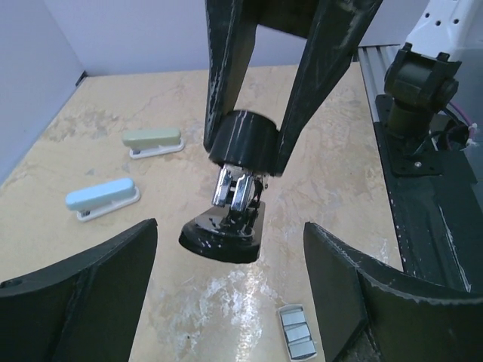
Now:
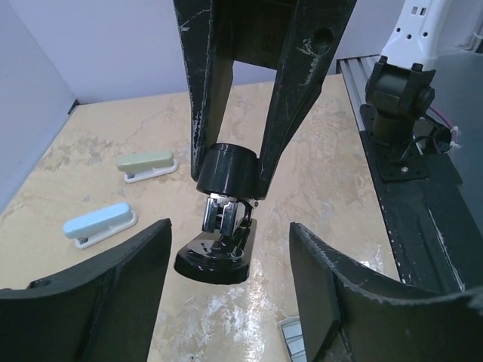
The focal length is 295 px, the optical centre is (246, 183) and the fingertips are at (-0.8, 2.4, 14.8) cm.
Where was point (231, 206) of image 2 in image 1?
[245, 179]
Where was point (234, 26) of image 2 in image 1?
out of view
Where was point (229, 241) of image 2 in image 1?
[238, 219]
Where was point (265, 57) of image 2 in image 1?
[292, 22]
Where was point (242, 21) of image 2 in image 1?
out of view
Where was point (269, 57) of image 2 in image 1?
[296, 22]
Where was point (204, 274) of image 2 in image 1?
[212, 250]
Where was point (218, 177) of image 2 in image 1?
[234, 146]
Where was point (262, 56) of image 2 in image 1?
[289, 20]
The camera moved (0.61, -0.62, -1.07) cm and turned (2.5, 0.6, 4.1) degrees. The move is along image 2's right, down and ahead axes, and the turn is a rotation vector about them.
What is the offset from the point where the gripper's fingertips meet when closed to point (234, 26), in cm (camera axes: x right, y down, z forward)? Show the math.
In image 1: out of view, so can't triangulate
Depth ≈ 13.8 cm
Right of the camera = (x − centre x) × depth / focal length = (234 − 246) × 13.8 / 295 = -0.6 cm
Down from the camera = (y − centre y) × depth / focal length = (26 − 183) × 13.8 / 295 = -7.3 cm
Offset = (right, down, depth) − fingertips = (-0.6, -7.3, 13.8) − (-0.8, 2.4, 14.8) = (0.2, -9.7, -1.0) cm
Would the fingertips close on that exact spot? no
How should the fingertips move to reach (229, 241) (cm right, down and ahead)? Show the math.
In image 1: (238, 219)
Lens distortion: small
Corrected for the turn = (238, 219) rotated by (-2.5, -0.6, -4.1) degrees = (238, 233)
Disparity in x = 238 − 229 = 9 px, too small to triangulate
Depth ≈ 14.3 cm
Right of the camera = (x − centre x) × depth / focal length = (229 − 246) × 14.3 / 295 = -0.8 cm
Down from the camera = (y − centre y) × depth / focal length = (241 − 183) × 14.3 / 295 = 2.8 cm
Offset = (right, down, depth) − fingertips = (-0.8, 2.8, 14.3) − (-0.8, 2.4, 14.8) = (0.0, 0.4, -0.5) cm
Would the fingertips close on that exact spot? yes
